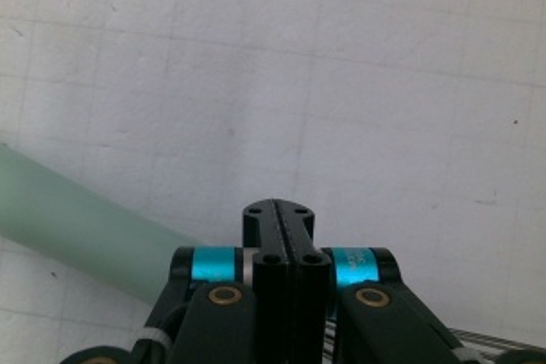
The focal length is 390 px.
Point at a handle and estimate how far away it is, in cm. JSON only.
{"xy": [18, 203], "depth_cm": 11.3}
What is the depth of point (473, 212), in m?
0.12
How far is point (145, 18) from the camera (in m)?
0.13
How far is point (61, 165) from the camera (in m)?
0.13
